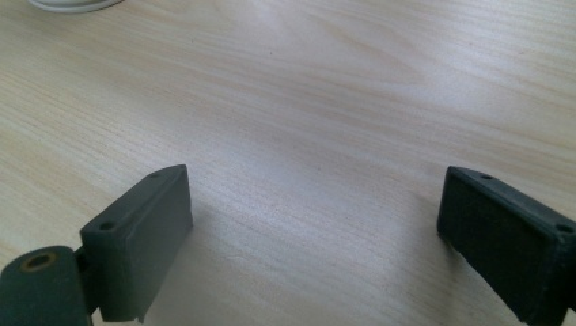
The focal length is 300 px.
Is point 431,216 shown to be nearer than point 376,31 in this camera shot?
Yes

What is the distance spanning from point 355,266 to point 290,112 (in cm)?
6.5

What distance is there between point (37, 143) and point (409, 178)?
0.146 meters

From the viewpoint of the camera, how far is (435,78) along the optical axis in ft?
0.430

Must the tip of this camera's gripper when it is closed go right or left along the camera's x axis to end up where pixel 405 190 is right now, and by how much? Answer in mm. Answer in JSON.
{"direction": "right", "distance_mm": 34}

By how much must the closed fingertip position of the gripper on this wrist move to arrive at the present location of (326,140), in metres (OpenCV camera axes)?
(0.007, -0.017, 0.004)

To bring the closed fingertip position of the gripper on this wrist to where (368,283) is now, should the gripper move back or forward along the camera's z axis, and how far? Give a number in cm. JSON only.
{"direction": "back", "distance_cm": 2.0}

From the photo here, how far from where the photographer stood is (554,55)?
137 millimetres

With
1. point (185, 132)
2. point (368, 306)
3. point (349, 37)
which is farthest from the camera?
point (349, 37)

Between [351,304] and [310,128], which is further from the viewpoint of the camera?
[310,128]

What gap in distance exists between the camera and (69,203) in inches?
4.13

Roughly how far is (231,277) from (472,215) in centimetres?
7.1

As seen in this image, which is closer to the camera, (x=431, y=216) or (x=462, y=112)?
(x=431, y=216)

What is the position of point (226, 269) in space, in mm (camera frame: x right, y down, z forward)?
(-19, 34, 94)

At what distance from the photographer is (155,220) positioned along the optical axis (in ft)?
0.214

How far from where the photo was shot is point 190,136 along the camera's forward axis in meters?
0.118

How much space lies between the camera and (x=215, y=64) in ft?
0.447

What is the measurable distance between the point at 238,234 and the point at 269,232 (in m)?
0.011

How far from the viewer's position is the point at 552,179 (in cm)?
10.8

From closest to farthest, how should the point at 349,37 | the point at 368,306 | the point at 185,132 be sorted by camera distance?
1. the point at 368,306
2. the point at 185,132
3. the point at 349,37

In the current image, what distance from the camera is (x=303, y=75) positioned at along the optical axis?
0.132 meters

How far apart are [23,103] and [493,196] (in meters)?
0.176

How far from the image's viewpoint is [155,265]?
0.065 metres

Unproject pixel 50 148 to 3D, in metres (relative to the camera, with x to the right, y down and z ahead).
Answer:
(-0.093, -0.006, 0.116)

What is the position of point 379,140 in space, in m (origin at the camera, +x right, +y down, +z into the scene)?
(0.037, -0.009, 0.116)

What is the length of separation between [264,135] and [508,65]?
0.384 ft

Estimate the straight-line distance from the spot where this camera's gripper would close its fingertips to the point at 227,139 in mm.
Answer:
37
